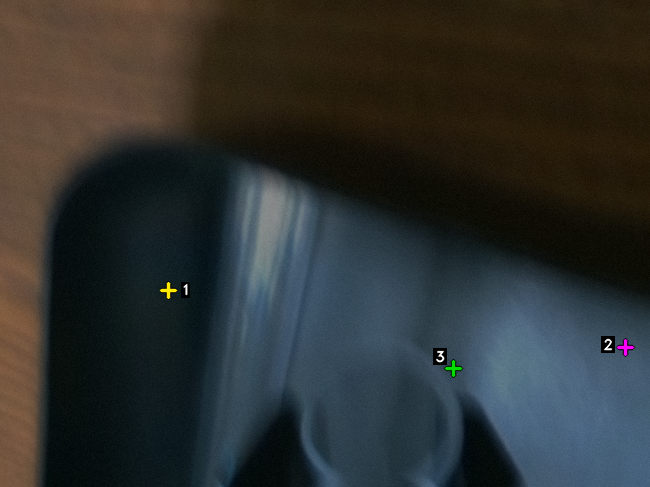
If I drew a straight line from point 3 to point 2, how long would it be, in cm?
3.2
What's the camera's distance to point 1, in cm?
14.4
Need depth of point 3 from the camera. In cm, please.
14.5
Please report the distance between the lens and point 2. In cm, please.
13.2
